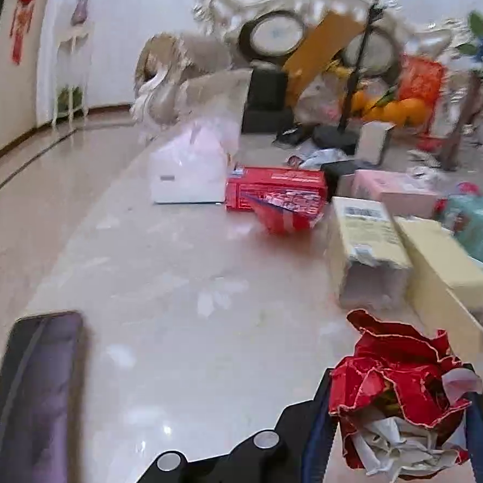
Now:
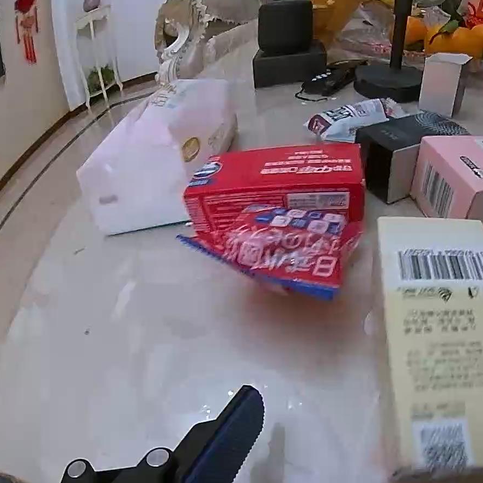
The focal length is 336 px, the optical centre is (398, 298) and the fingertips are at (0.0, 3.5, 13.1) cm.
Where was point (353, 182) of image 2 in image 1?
[320, 187]
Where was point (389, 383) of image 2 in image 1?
[340, 241]
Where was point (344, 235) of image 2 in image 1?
[319, 203]
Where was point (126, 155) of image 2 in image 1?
[188, 151]
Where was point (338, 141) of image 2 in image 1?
[310, 170]
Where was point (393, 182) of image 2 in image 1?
[340, 190]
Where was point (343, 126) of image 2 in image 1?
[312, 162]
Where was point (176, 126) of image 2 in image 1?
[222, 143]
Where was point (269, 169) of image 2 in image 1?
[275, 176]
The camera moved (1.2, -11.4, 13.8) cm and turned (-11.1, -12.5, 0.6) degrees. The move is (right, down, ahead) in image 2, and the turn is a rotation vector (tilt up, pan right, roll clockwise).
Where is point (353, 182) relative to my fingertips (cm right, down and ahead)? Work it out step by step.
In image 1: (320, 187)
Lens distortion: too large to triangulate
Depth ≈ 17.2 cm
Right of the camera ≈ -2.4 cm
Down from the camera ≈ -6.2 cm
Offset = (right, down, depth) - fingertips = (-2.4, -6.2, 17.2) - (0.0, 3.5, 13.1) = (-2.4, -9.7, 4.1) cm
Between the fingers? no
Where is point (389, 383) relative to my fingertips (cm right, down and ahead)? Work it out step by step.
In image 1: (340, 241)
Lens distortion: small
Without the rotation = (340, 241) rotated by (11.1, 12.5, -0.6) degrees = (412, 172)
Disparity in y = 172 - 383 = -211 px
Pixels from centre = 172 - 298 = -126 px
Depth = (focal length · move down - pixels from centre · move ahead) / disparity = (336 · (-11.4) - (-126) · 13.8) / (-211) = (-3830.4 - (-1738.8)) / (-211) = -2091.6 / (-211) = 9.9 cm
Right of the camera = (x - centre x) · depth / focal length = (389 - 398) · 9.9 / 336 = -0.3 cm
Down from the camera = (y - centre y) · depth / focal length = (383 - 298) · 9.9 / 336 = 2.5 cm
Offset = (right, down, depth) - fingertips = (-0.3, 2.5, 9.9) - (0.0, 3.5, 13.1) = (-0.3, -1.0, -3.2) cm
Between the fingers? maybe
